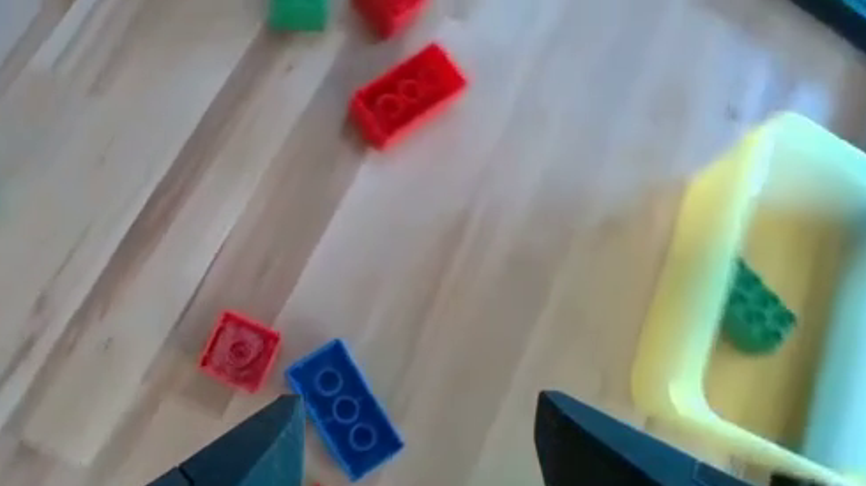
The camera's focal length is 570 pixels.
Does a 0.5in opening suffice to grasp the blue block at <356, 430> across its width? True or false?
False

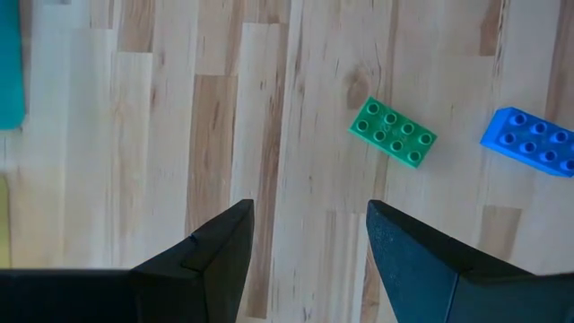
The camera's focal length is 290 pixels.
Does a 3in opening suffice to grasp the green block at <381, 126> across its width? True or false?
True

